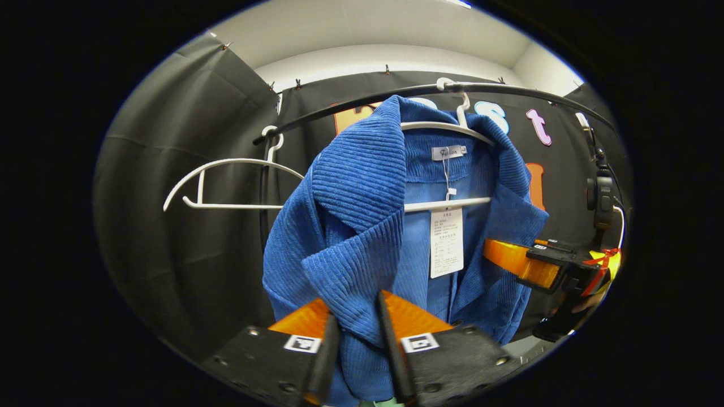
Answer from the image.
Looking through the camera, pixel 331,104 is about 82.6 cm away.
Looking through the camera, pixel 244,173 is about 65.5 cm away.
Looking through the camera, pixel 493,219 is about 16.6 cm away.
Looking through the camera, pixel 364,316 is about 9.7 cm away.
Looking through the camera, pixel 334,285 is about 9.9 cm away.
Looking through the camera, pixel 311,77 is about 88.4 cm away.
